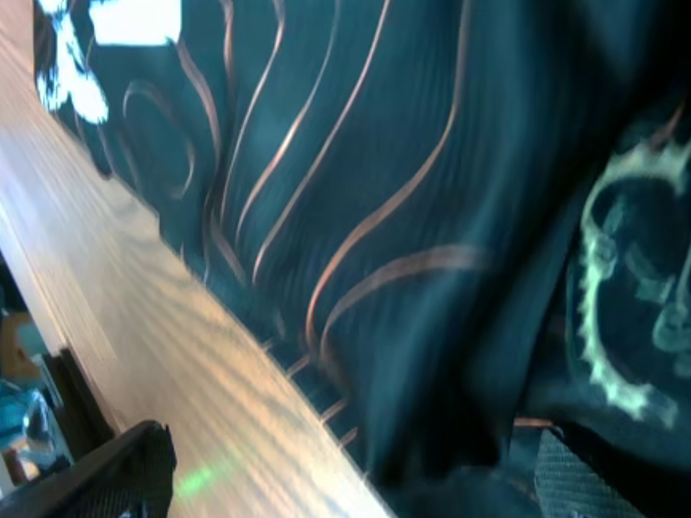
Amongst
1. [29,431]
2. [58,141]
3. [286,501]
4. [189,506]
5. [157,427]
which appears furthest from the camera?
[29,431]

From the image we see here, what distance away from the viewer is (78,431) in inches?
14.32

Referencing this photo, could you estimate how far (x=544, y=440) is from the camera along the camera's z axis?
8.7 centimetres

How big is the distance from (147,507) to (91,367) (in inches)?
12.51

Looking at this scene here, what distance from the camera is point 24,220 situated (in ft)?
1.432

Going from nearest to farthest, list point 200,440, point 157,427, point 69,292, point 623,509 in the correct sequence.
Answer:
point 623,509
point 157,427
point 200,440
point 69,292

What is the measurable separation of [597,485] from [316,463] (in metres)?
0.123

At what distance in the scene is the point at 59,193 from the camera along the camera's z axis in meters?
0.343

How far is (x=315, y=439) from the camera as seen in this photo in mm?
178

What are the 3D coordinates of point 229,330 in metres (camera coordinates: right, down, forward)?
(-0.046, 0.029, 0.208)

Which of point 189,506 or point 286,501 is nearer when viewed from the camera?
point 286,501

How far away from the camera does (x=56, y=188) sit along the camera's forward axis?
34.7cm

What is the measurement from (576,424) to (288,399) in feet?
0.399

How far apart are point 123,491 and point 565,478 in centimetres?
7.0

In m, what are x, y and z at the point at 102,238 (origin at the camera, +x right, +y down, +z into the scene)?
(-0.139, -0.012, 0.298)

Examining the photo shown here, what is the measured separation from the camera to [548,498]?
0.091 metres

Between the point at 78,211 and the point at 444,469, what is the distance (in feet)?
0.963

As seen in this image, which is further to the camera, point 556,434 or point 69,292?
point 69,292

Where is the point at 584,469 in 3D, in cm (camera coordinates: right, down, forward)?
(3.6, 3.1, 7.6)

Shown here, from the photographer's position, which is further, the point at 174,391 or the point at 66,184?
the point at 66,184

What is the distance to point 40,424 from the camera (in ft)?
1.317

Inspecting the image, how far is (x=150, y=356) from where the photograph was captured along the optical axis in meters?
0.278

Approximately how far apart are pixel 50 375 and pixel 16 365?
5.095ft
